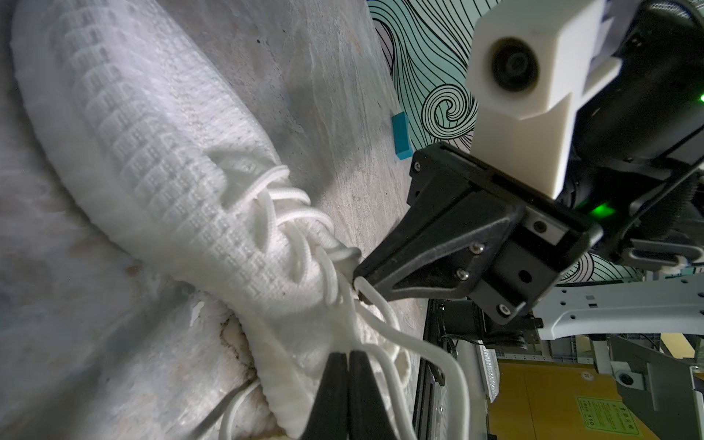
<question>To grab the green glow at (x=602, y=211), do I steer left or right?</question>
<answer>I'd say right.</answer>
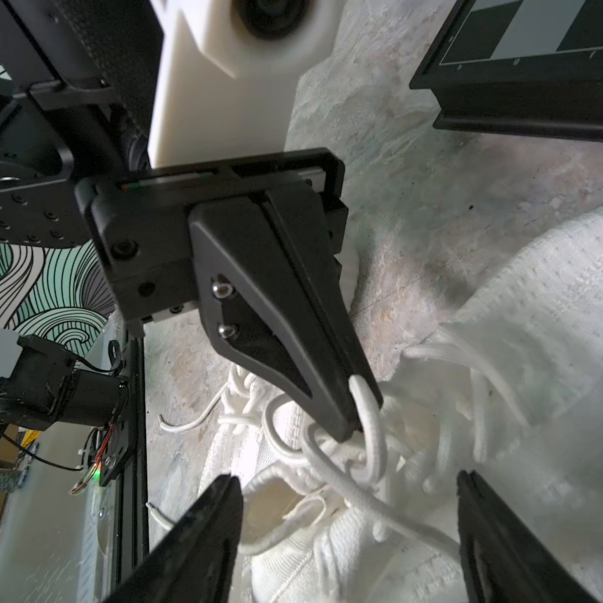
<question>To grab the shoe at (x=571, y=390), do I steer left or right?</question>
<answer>I'd say right.</answer>
